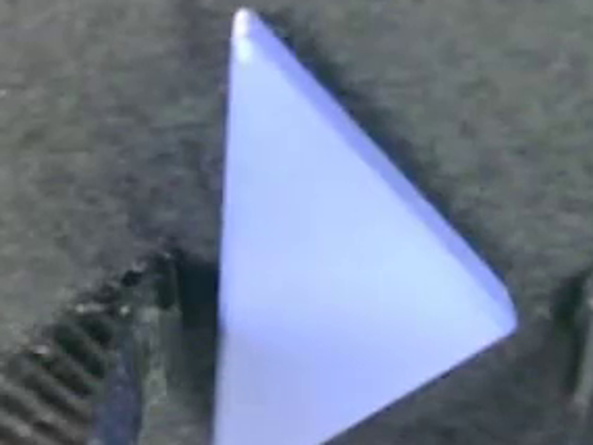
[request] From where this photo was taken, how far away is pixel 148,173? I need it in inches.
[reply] I'd say 4.4 inches.
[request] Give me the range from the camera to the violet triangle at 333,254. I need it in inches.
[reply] That's 4.2 inches.
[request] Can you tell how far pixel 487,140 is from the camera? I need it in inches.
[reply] 4.3 inches or so.
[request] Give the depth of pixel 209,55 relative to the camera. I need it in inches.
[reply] 4.0 inches.
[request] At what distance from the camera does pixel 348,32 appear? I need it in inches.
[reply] That's 4.0 inches.
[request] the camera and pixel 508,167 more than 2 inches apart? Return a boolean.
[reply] True
